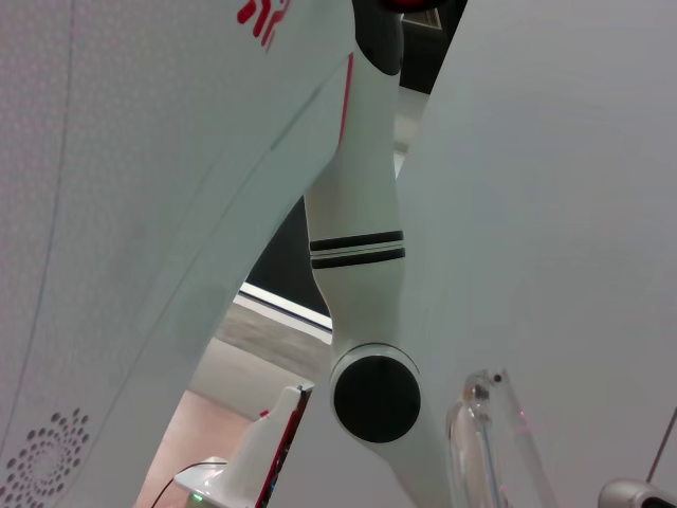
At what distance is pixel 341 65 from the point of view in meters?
0.327

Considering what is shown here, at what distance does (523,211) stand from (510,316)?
123mm

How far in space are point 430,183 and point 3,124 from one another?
64.8 centimetres

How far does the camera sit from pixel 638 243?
70.9 centimetres

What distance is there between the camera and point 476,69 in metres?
0.778

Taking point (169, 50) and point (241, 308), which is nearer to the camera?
point (169, 50)

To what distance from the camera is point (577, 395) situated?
0.704 m

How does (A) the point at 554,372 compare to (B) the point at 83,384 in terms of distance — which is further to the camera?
(A) the point at 554,372

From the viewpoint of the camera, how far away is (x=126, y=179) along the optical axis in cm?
19.8

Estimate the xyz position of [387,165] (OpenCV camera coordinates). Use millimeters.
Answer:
(28, -61, 431)

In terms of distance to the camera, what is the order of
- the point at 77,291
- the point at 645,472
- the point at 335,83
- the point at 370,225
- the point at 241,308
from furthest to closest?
the point at 241,308 > the point at 645,472 > the point at 370,225 > the point at 335,83 > the point at 77,291

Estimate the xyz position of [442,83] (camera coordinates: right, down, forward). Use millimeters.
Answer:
(118, -212, 787)

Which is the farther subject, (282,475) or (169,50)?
(282,475)

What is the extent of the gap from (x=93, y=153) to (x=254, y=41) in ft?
0.239

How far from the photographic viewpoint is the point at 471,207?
758 mm

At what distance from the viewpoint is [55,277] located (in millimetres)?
188

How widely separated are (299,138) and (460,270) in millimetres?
468

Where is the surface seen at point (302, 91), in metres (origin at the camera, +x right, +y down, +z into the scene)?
(-0.020, -0.075, 0.291)

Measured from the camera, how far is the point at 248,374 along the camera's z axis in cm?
360.4

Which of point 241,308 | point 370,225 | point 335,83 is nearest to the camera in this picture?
point 335,83

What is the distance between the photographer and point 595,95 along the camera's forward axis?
2.430 feet

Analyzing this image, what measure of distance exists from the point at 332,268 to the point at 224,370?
323.1cm

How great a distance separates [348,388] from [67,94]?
28.4cm
